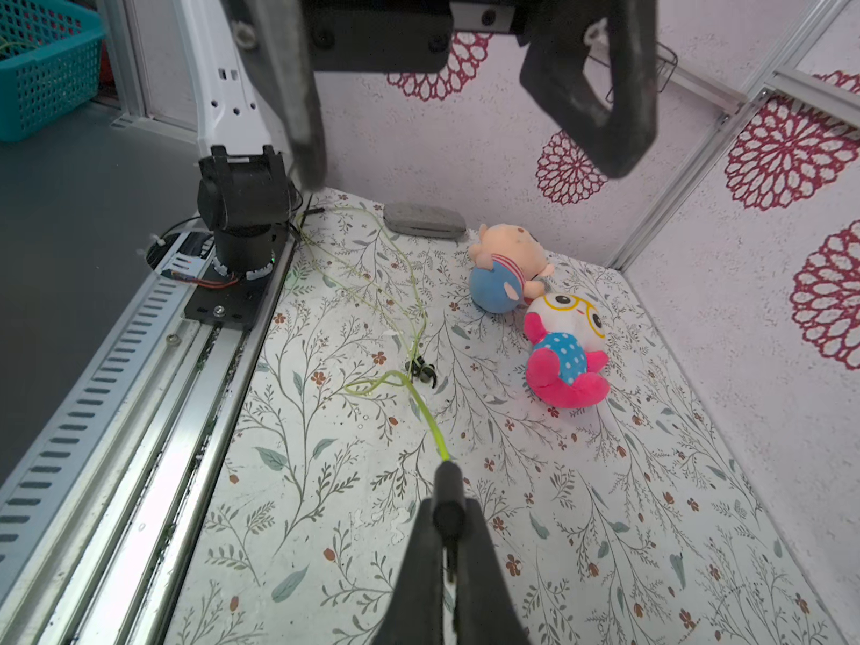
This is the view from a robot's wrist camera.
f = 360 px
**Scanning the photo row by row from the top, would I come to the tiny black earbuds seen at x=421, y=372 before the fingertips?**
yes

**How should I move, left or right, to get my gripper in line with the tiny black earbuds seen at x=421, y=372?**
left

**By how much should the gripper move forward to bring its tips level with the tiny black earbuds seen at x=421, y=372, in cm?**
32

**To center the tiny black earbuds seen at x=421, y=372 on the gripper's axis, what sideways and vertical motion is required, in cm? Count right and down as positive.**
-4, 18

